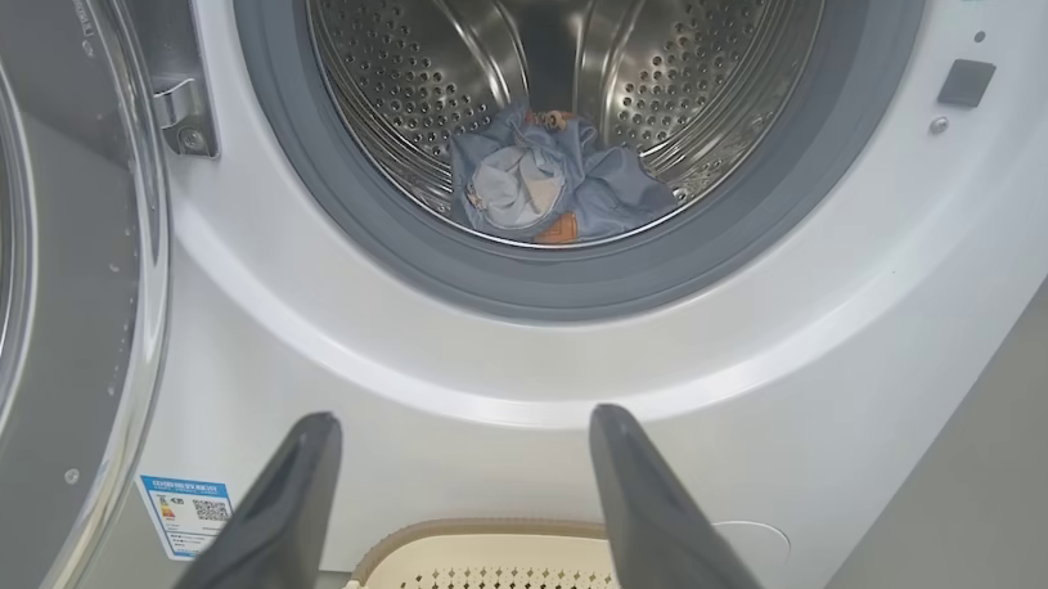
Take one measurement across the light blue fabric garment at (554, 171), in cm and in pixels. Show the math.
Actual size: about 14.6 cm
Endpoints: (453, 174), (643, 170)
Size in pixels = sqrt((643 - 453)^2 + (174 - 170)^2) = 190 px
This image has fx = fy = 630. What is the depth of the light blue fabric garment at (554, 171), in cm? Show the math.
Depth = focal length * actual size / size in pixels = 630 * 14.6 / 190 = 48.4 cm
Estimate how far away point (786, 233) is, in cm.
35.6
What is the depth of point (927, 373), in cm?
38.7
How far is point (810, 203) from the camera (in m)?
0.343
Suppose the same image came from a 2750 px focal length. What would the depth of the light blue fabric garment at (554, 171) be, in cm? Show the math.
Depth = focal length * actual size / size in pixels = 2750 * 14.6 / 190 = 211.3 cm
